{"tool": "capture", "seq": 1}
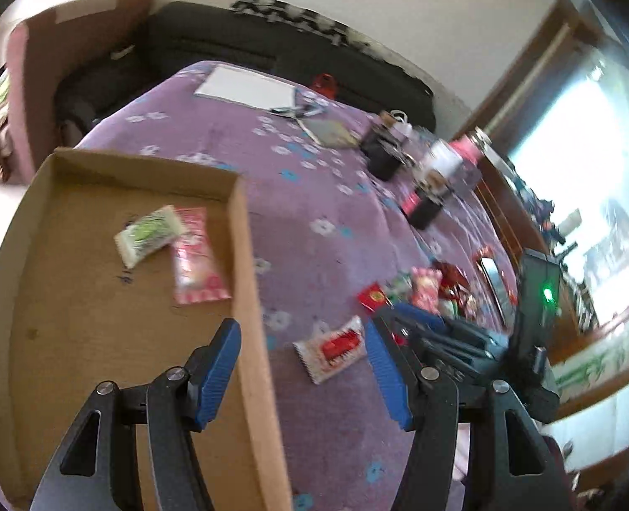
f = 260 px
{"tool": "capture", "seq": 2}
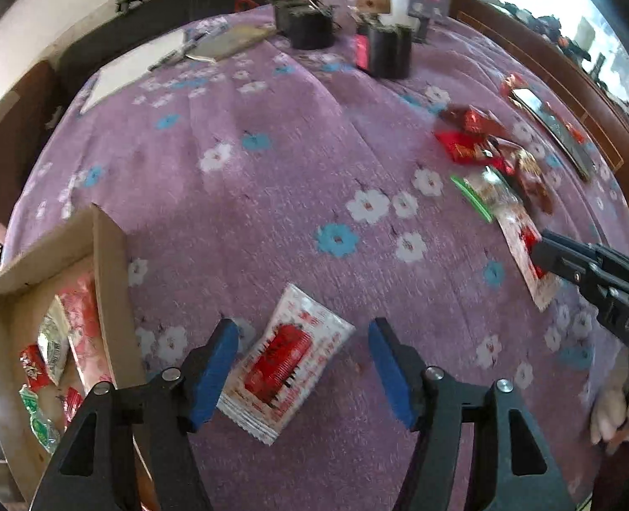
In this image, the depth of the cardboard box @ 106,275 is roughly 11 cm.
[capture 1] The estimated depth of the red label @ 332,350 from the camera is 21 cm.
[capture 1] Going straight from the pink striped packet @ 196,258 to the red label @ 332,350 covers 13 cm.
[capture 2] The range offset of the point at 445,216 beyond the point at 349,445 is 5 cm.
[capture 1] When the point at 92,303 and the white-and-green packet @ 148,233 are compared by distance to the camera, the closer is the point at 92,303.
